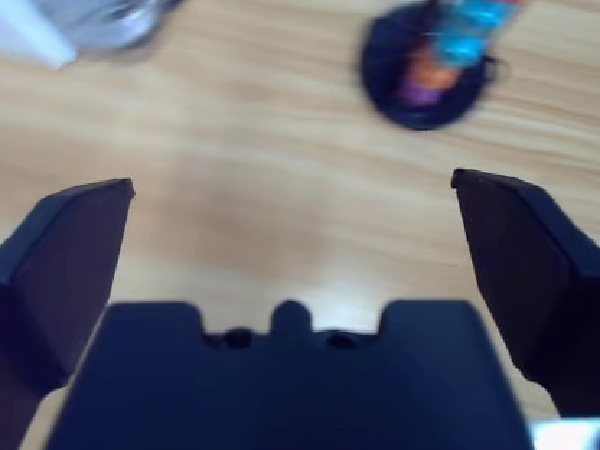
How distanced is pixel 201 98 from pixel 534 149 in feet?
0.898

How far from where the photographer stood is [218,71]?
13.63 inches

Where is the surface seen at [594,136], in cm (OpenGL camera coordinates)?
(24.2, 7.3, -34.8)

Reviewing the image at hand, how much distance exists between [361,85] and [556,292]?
0.292 m

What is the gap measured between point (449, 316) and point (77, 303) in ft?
0.255

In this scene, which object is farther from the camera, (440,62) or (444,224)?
(444,224)

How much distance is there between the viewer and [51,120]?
0.337 m

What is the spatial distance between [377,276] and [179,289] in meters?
0.150

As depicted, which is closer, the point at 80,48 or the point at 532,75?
the point at 80,48

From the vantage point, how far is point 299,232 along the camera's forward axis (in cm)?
33.3

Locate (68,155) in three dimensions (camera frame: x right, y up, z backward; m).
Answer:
(-0.183, 0.055, -0.335)

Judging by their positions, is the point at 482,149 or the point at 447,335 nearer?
the point at 447,335

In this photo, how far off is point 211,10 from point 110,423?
0.368 metres

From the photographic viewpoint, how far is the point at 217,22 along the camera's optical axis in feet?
1.150

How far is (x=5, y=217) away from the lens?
327mm

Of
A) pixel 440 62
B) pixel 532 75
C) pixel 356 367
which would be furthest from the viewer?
pixel 532 75

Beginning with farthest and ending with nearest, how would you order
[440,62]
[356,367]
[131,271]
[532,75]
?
[532,75]
[131,271]
[440,62]
[356,367]

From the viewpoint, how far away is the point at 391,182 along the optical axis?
13.37 inches

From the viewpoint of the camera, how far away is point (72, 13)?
276 mm

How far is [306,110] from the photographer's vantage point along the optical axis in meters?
0.345

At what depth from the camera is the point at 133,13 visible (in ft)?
0.978

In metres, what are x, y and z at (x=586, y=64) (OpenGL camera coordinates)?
(0.241, 0.136, -0.354)

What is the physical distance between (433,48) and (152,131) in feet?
0.716
